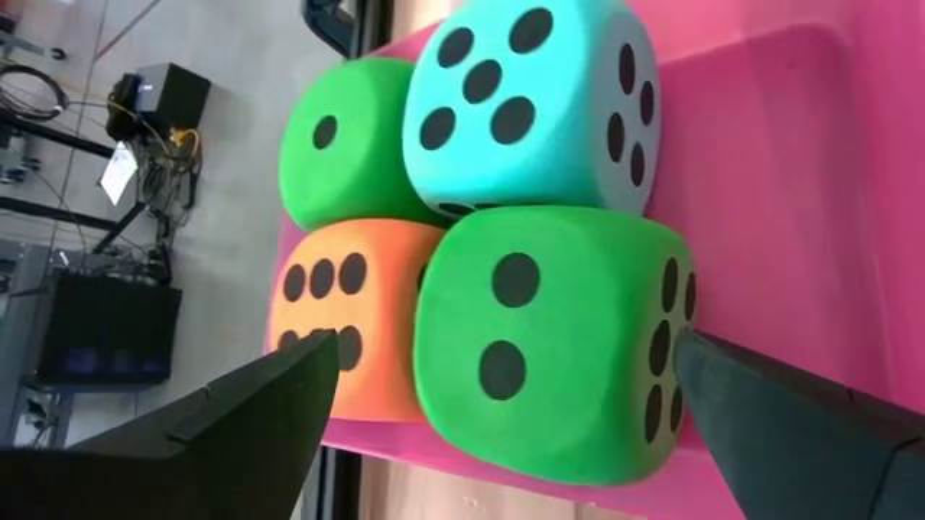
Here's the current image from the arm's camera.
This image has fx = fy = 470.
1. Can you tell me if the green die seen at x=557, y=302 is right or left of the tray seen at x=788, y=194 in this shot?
left
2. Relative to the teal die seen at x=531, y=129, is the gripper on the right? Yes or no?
no
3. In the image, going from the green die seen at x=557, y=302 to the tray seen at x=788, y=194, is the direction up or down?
up
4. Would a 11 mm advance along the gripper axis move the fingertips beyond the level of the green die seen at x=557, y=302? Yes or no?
no
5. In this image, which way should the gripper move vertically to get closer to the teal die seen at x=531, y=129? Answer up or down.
up
